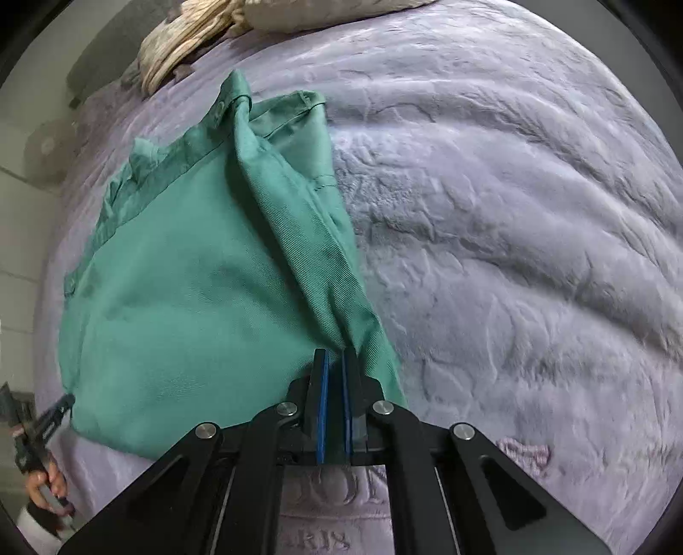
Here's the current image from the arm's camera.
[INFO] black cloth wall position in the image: not found
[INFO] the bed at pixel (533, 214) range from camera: 11.9 centimetres
